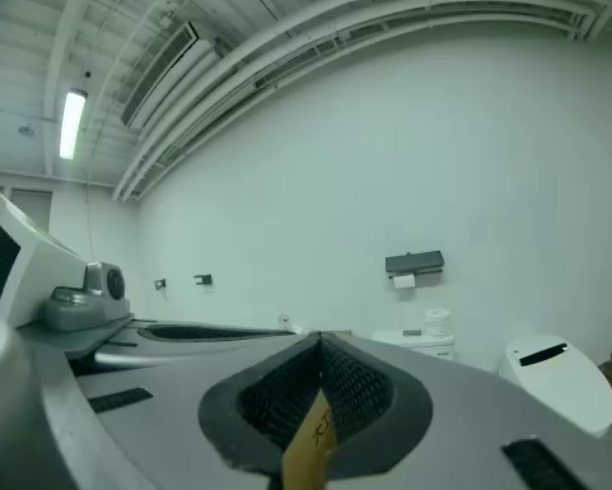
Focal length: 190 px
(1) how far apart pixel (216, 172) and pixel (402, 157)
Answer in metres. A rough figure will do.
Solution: 1.5 m
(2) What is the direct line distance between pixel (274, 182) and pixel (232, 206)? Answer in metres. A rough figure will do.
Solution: 0.5 m
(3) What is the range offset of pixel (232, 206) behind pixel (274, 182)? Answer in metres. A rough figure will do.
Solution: 0.2 m
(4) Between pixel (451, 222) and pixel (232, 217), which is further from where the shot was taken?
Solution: pixel (232, 217)
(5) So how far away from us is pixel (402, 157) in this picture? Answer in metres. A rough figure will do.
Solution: 0.9 m
